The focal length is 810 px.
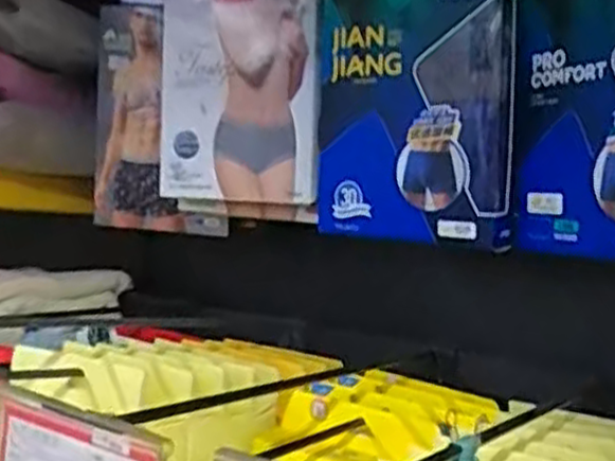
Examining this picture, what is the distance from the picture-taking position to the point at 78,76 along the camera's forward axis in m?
0.732

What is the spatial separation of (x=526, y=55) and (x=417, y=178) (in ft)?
0.322

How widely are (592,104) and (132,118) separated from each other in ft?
1.326

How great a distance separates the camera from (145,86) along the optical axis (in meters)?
0.679

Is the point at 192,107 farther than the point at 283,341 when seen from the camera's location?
No

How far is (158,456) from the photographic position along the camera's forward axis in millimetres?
318

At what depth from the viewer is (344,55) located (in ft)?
1.726

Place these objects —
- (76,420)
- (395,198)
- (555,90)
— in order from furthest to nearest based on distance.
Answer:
(395,198)
(555,90)
(76,420)

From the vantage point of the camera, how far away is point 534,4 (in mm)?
469

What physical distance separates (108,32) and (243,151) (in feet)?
0.653

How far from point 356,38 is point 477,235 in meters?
0.149

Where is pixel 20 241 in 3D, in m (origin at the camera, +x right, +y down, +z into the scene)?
(-0.361, 0.013, 1.041)

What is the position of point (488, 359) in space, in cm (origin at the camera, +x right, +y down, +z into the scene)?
(14.1, 10.1, 63.3)

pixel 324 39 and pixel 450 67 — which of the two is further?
pixel 324 39

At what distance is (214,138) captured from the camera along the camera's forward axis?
0.606 meters

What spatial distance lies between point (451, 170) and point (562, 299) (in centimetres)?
20.0

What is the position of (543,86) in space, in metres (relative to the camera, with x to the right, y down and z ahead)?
(0.139, -0.085, 0.470)

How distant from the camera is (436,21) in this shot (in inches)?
19.06

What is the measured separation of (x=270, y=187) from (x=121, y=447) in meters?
0.282

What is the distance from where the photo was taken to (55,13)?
2.231 ft

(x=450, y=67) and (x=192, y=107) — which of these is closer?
(x=450, y=67)

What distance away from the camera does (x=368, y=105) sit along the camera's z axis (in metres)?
0.520

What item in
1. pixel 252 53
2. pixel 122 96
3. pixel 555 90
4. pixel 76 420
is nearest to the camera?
pixel 76 420
